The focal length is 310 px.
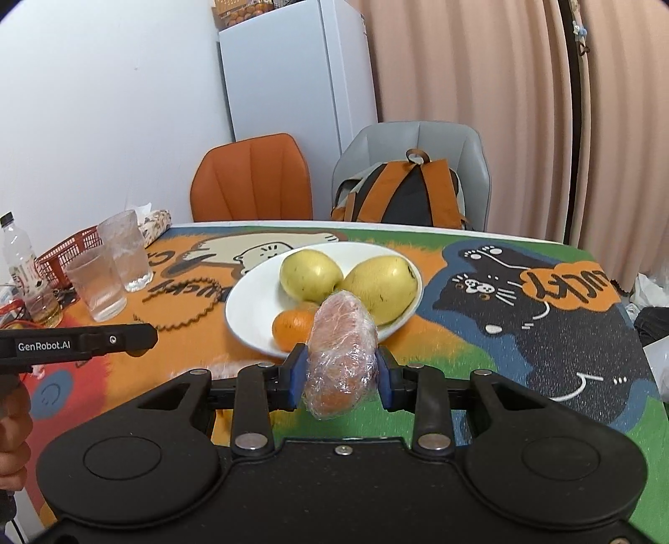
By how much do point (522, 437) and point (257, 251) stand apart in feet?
1.660

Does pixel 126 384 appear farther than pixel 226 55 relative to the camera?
No

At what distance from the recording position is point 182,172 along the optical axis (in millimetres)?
1028

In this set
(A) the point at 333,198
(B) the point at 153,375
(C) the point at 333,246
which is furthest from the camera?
(A) the point at 333,198

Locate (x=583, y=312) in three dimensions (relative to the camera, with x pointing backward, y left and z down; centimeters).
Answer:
(-27.9, -27.5, 4.2)

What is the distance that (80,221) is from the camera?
0.668 m

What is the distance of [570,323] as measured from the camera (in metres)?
0.271

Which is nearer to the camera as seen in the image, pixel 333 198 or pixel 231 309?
pixel 231 309

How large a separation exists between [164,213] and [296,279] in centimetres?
59.3

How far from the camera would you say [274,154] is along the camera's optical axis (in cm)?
110.3

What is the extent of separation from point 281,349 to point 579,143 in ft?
5.225

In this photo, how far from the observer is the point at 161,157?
0.924m

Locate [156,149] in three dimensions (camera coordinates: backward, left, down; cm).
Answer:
(-89.6, 66.4, -44.8)

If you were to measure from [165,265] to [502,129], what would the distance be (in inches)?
57.00

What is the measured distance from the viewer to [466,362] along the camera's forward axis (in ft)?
0.847

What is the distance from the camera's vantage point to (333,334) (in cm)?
14.2

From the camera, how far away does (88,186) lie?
676 mm

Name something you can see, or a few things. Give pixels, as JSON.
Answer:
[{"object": "film-wrapped fruit", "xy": [341, 356]}]
